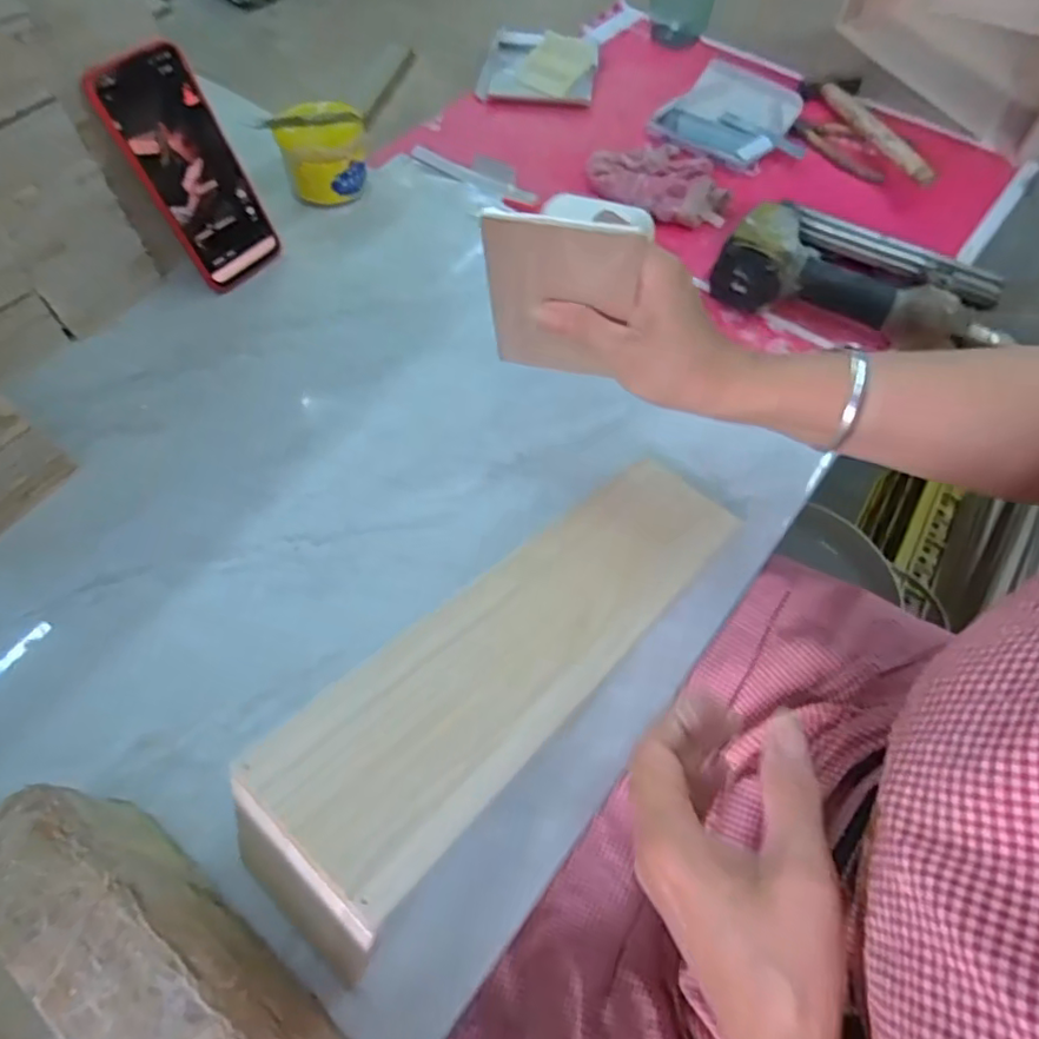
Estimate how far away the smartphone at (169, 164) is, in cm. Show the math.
Edge pixels: (121, 55), (248, 275)
Real size parallel to the image plane ≈ 20.1 cm
Size in pixels = √((248 - 121)² + (275 - 55)²) = 254 px
Focal length ≈ 660 px
Distance = focal length × real size / size in pixels = 660 × 20.1 / 254 = 52.2 cm
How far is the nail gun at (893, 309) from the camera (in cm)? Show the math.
Edge pixels: (709, 278), (1012, 343)
Real size parallel to the image plane ≈ 27.2 cm
Size in pixels = √((1012 - 709)² + (343 - 278)²) = 310 px
Distance = focal length × real size / size in pixels = 660 × 27.2 / 310 = 57.9 cm
